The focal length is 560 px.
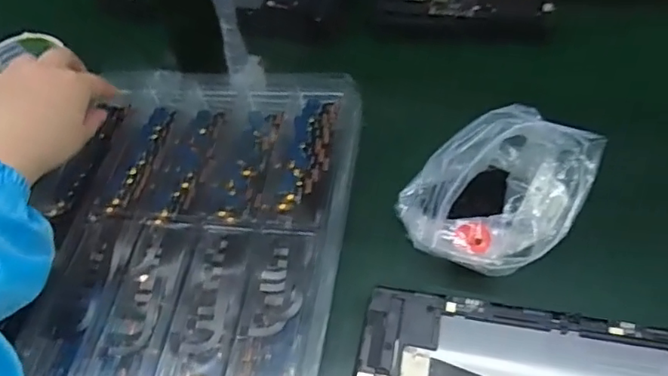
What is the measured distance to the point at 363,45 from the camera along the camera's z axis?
1.633ft

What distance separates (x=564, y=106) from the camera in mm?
520

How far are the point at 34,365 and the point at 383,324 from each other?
0.219m

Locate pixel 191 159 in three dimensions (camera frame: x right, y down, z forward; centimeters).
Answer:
(-10.8, -2.1, 42.6)

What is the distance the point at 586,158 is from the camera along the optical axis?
355 mm

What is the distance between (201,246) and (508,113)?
0.215 metres

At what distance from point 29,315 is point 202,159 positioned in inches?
6.19

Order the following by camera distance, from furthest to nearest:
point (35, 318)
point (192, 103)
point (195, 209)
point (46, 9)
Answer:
point (46, 9), point (192, 103), point (195, 209), point (35, 318)

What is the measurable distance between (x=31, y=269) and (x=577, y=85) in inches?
18.20

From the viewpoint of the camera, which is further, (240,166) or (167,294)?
(240,166)

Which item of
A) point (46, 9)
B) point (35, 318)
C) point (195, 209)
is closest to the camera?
point (35, 318)

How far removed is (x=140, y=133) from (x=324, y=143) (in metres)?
0.149

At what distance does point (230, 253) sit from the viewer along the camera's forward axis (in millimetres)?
367

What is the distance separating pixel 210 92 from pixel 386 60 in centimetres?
15.2

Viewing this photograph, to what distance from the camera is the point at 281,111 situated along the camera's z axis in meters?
0.443

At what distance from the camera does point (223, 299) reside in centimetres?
34.9

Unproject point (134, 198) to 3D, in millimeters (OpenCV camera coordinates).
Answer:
(-146, 8, 410)

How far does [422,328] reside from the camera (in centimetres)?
34.0

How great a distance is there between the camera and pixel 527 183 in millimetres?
361

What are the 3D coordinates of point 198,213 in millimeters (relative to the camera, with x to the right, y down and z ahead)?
(-96, 18, 394)

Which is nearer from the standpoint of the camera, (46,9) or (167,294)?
(167,294)

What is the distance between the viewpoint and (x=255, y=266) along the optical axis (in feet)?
1.165

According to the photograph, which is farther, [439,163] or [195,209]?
[195,209]
